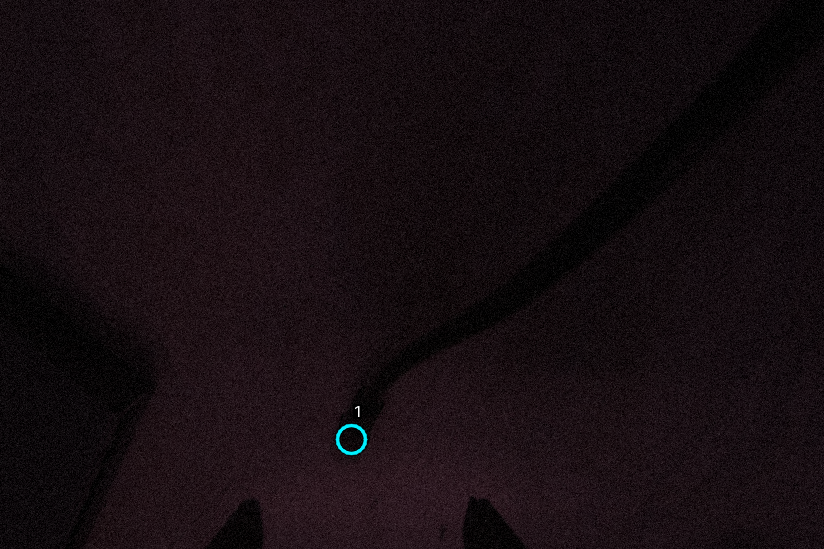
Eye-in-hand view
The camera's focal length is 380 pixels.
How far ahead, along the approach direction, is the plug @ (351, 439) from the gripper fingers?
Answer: 0.049 m.
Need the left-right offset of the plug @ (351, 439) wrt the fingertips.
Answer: Left by 0.003 m.
